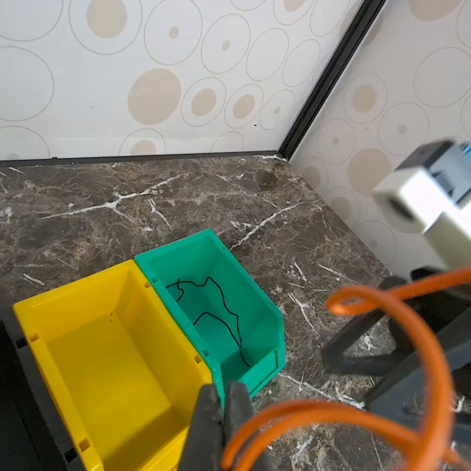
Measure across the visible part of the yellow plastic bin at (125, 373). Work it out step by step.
Actual size ≈ 12.4 cm
Edges: (60, 414), (200, 356)
Size in pixels = √((200 - 60)² + (414 - 356)²) = 152 px
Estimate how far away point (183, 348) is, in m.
0.33
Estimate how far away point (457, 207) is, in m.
0.19
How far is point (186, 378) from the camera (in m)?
0.33
